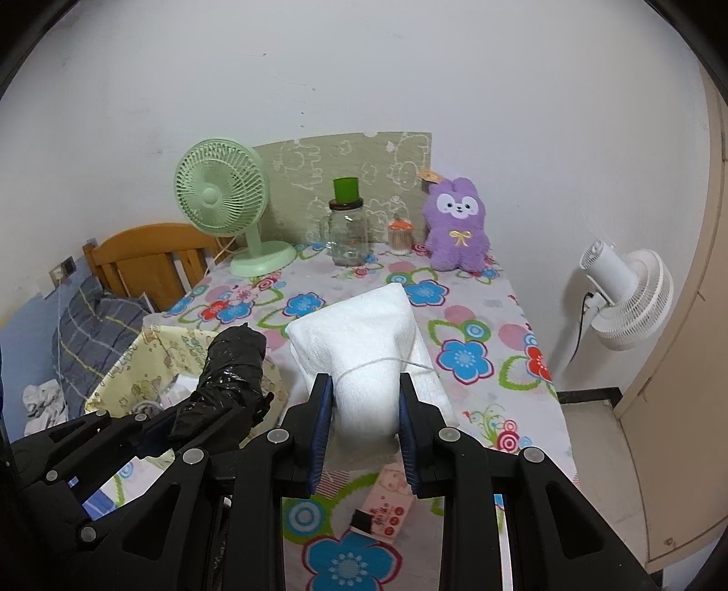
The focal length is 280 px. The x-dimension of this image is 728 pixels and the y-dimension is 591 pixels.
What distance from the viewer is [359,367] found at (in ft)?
0.347

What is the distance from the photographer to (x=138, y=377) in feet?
0.870

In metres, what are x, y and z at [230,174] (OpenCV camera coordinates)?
(-0.246, -0.228, 0.445)

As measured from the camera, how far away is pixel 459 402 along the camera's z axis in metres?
0.300

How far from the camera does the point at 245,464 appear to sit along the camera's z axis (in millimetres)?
61

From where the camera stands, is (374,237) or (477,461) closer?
(477,461)

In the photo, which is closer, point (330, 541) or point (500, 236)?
point (330, 541)

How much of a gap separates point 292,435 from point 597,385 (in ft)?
4.564

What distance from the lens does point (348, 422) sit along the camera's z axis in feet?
0.337

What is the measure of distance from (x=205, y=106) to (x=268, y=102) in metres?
0.204

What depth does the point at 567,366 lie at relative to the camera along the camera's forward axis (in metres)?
0.852

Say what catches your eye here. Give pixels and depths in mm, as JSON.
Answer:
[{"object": "white folded cloth", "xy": [364, 358], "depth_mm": 108}, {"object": "floral worktop", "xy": [478, 326], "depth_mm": 413}]

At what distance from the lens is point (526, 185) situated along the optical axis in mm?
572

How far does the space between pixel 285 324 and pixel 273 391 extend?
181mm

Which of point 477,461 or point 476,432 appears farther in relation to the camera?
point 476,432

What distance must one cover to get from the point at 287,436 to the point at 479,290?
0.492m

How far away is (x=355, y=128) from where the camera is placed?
1.879 feet

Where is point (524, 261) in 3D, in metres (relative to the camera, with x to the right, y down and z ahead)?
(0.439, -0.098, 0.678)
